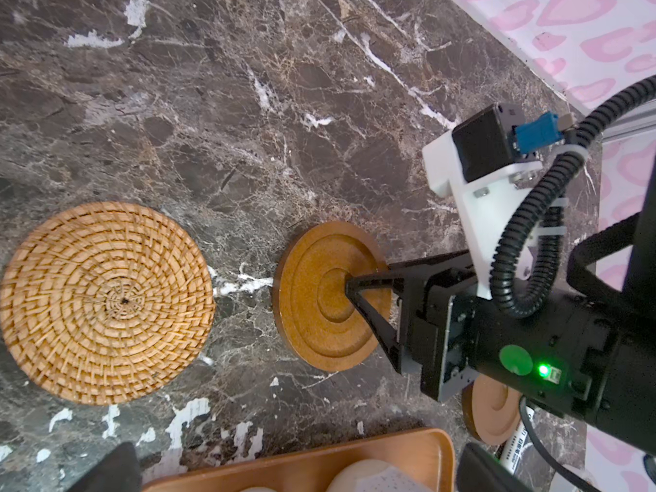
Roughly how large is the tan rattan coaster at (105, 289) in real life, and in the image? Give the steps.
True size ≈ 10.5 cm
Edges: (80, 206), (130, 399)
Size in pixels = √((130 − 80)² + (399 − 206)²) = 199 px
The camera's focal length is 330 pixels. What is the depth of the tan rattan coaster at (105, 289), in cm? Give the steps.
Distance = focal length × true size ÷ size in pixels = 330 × 10.5 ÷ 199 = 17.4 cm
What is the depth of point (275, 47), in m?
0.239
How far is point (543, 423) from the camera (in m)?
0.444
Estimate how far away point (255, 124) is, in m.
0.231
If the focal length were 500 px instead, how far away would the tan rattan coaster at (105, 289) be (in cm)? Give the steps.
Distance = focal length × true size ÷ size in pixels = 500 × 10.5 ÷ 199 = 26.4 cm
